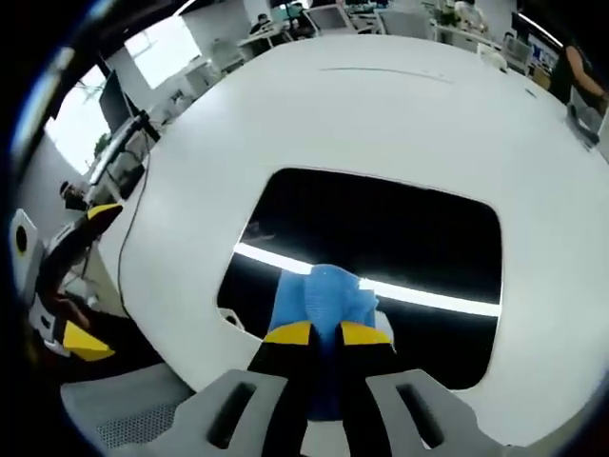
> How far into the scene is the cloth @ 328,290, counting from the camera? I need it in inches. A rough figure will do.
Approximately 4 inches.
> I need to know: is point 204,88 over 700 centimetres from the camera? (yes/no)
No.
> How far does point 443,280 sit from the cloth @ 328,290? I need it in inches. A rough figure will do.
Approximately 3 inches.
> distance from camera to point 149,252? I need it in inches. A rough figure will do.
Approximately 8 inches.
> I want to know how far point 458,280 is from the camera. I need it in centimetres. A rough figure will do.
Approximately 12 centimetres.
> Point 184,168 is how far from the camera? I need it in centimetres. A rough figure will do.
Approximately 28 centimetres.
